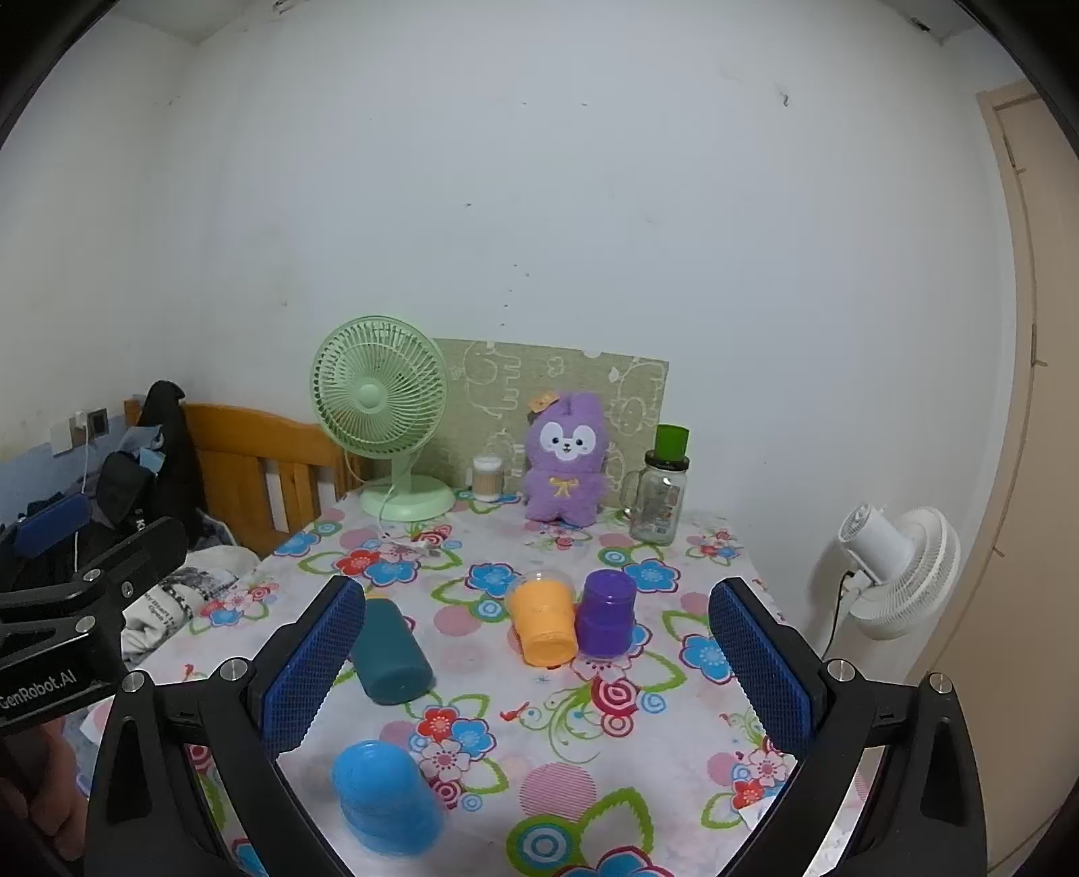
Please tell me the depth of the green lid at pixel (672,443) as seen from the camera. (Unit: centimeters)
60.0 centimeters.

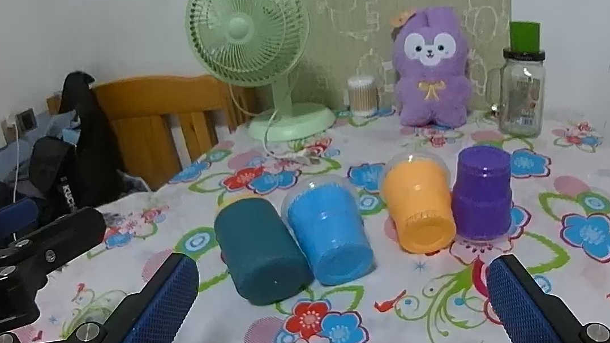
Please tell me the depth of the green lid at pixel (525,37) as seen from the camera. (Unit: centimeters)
46.1 centimeters.

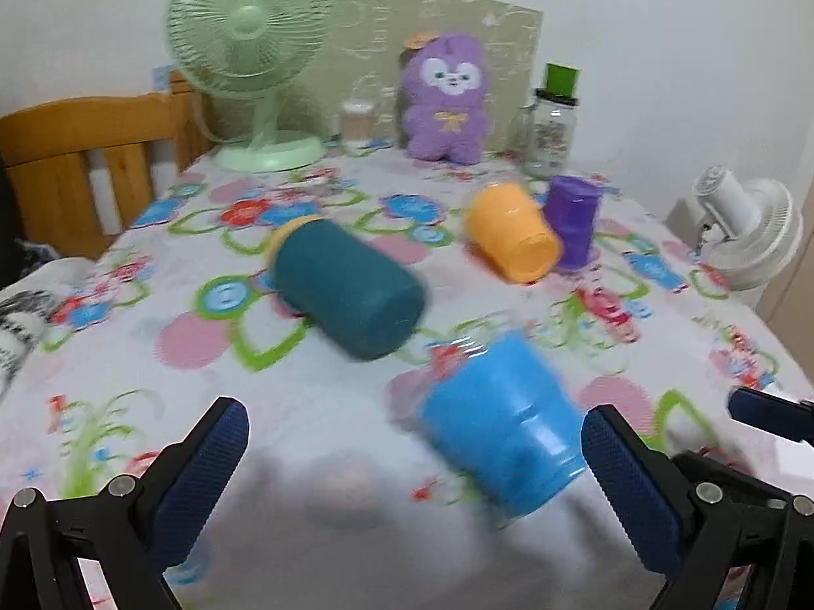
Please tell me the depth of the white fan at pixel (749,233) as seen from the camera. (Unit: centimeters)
62.7 centimeters.

